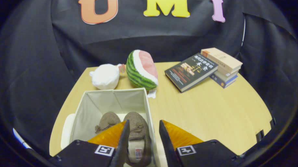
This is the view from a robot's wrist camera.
Find the depth of pixel column 152, row 21.
[A] 0.61 m
[B] 0.29 m
[C] 0.14 m
-> A
Depth estimate for the tabletop located at column 213, row 112, please.
[A] 0.66 m
[B] 0.21 m
[C] 0.11 m
[D] 0.37 m
-> D
camera to pixel column 99, row 138 distance pls
[A] 0.06 m
[B] 0.09 m
-> B
